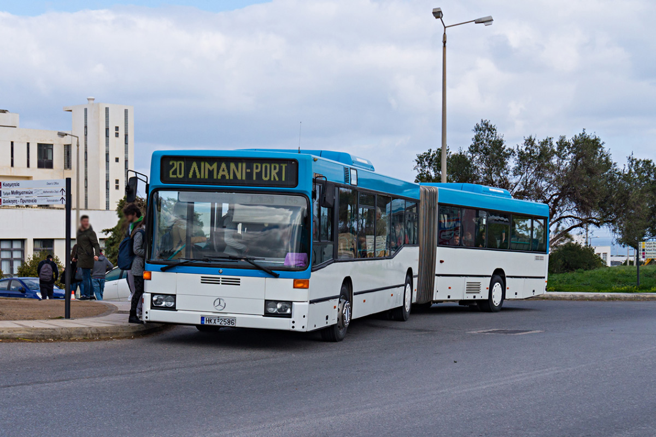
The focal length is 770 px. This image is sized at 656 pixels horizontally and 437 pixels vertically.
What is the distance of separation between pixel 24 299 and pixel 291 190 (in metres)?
8.27

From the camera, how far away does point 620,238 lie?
39656 mm

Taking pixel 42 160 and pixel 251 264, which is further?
pixel 42 160

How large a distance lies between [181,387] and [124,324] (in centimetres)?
439

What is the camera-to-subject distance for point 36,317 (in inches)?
498

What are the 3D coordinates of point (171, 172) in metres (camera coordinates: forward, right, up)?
(10.95, -2.23, 0.66)

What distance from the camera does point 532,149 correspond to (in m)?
39.9

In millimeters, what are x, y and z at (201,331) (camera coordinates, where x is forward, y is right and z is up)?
(12914, -2111, -1900)

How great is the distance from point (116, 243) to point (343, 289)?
38314 millimetres

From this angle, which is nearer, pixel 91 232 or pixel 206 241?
pixel 206 241

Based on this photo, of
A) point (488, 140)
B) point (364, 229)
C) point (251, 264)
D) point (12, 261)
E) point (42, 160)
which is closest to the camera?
point (251, 264)

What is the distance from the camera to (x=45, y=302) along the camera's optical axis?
1554cm

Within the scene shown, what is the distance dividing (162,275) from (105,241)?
162 ft

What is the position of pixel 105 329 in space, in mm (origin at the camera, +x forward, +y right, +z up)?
(11523, -3330, -1655)

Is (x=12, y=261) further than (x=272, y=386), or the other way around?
(x=12, y=261)

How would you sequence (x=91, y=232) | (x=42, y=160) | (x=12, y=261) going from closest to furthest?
(x=91, y=232)
(x=12, y=261)
(x=42, y=160)

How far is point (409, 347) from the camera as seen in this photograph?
38.0ft

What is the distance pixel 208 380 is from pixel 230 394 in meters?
0.78

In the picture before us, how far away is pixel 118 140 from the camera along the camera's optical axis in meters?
77.7

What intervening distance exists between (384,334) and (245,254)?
12.5 feet

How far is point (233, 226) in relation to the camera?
10.6 meters

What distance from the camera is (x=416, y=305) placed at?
1998 centimetres

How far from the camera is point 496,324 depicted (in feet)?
51.8
